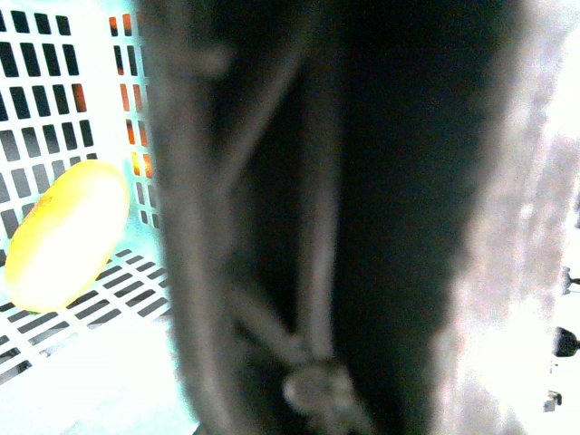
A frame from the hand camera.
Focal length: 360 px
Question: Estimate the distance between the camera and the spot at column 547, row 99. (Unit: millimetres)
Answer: 69 millimetres

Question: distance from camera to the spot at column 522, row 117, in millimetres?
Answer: 69 millimetres

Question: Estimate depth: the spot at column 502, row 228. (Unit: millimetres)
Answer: 76 millimetres

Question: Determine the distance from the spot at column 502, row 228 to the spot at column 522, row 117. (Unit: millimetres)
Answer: 23 millimetres

